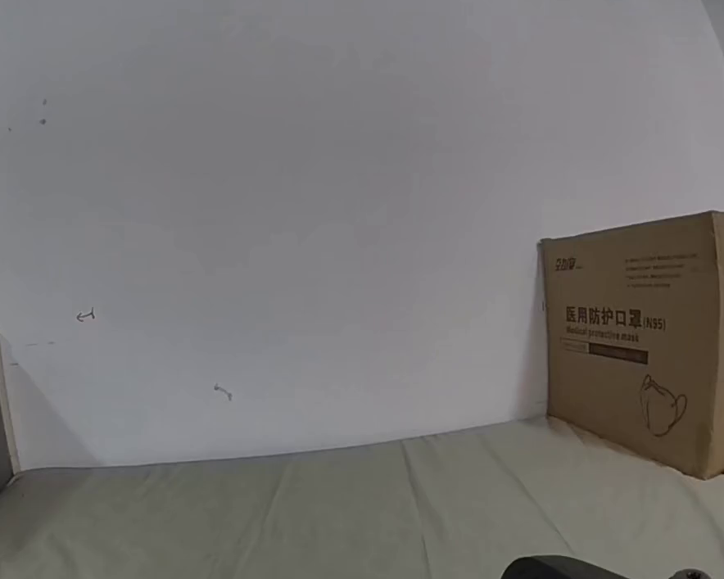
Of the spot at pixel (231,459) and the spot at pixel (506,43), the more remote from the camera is the spot at pixel (506,43).
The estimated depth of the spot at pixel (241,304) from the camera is 1.093 metres.
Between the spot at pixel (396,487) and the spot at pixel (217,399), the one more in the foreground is the spot at pixel (396,487).
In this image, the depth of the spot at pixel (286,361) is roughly 1.118 metres.
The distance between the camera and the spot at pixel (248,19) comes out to 1.111 metres.
